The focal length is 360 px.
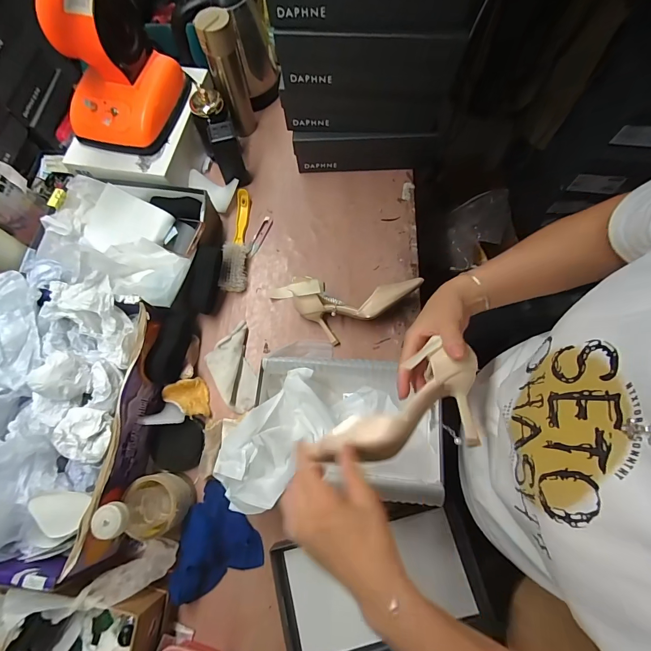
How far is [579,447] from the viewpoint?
0.255 m

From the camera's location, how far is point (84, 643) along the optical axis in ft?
1.666

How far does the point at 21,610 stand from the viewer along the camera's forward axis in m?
0.447

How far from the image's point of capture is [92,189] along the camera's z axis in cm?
71.7

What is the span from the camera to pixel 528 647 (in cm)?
59.3

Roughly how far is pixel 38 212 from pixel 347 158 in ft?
2.135

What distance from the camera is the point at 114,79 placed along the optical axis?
2.140 ft

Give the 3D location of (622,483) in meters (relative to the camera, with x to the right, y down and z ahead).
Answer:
(0.185, 0.098, 0.222)

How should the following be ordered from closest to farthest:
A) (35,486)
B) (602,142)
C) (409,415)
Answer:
(409,415), (35,486), (602,142)

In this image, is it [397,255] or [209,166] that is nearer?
[397,255]

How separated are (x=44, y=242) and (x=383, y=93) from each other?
0.701 meters

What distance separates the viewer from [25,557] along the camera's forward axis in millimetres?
495

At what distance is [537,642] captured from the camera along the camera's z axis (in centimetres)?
59.5

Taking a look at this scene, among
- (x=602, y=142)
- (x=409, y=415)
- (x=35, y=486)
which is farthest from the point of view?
(x=602, y=142)

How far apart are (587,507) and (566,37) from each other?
98.4cm

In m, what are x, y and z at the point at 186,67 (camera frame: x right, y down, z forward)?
(-0.305, -0.563, 0.776)

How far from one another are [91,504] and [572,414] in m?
0.579

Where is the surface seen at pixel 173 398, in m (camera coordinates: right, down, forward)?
(-0.269, 0.129, 0.629)

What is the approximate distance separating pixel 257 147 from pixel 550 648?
3.692 ft

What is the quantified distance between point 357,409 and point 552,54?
90.1 centimetres

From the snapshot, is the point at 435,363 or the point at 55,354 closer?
the point at 435,363

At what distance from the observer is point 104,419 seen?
51.8 cm

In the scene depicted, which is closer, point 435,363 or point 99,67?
point 435,363
